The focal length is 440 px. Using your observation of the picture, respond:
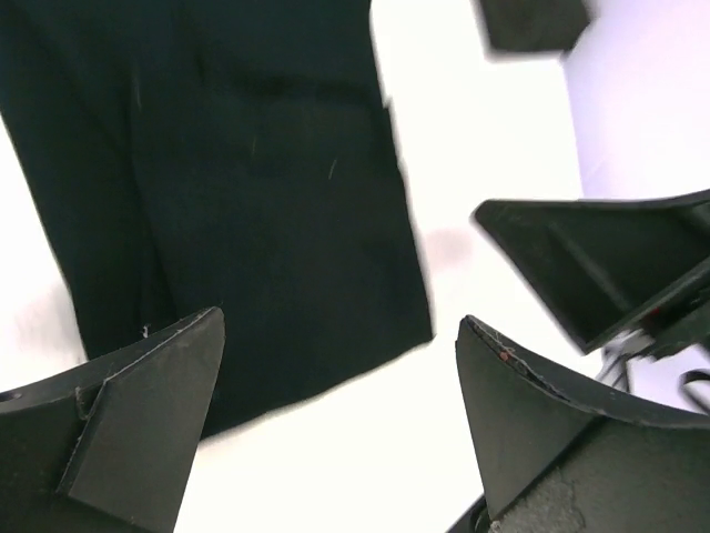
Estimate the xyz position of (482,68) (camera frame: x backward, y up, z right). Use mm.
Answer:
(-458, 215, 137)

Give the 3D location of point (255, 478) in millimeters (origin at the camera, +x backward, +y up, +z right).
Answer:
(-289, -137, -65)

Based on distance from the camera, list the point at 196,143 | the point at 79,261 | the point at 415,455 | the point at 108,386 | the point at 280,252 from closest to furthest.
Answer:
the point at 108,386
the point at 79,261
the point at 196,143
the point at 280,252
the point at 415,455

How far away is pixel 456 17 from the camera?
0.433 meters

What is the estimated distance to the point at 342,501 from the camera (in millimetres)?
333

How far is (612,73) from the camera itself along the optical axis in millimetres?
572

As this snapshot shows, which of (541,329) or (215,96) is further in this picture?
(541,329)

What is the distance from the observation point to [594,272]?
0.188 m

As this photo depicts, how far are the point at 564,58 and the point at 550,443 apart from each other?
2.122 ft

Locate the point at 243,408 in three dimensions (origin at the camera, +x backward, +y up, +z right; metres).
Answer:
(-0.260, -0.082, -0.065)

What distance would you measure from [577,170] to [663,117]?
0.113m

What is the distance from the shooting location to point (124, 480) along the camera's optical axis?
8.7cm

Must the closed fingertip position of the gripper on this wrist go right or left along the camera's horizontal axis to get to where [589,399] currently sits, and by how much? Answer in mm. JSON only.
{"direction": "right", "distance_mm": 47}

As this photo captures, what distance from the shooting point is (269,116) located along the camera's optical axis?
296 mm

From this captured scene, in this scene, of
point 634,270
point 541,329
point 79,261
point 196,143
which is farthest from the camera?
point 541,329

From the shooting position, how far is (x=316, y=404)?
320 mm

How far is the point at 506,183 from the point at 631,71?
0.850 feet

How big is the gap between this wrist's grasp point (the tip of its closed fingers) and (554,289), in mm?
109

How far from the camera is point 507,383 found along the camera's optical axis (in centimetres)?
9.8

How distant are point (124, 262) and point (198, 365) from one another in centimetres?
14.0

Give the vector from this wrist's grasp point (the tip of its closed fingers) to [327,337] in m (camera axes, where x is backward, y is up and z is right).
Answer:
(-0.161, -0.029, -0.013)

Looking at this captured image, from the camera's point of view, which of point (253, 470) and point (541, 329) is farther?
point (541, 329)

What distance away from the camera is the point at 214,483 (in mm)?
272

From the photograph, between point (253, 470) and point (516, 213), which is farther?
point (253, 470)

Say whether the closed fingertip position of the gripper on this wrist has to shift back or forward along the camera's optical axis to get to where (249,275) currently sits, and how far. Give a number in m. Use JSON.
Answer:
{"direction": "forward", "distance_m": 0.124}

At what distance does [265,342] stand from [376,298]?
10.4 cm

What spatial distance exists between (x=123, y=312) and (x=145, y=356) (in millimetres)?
156
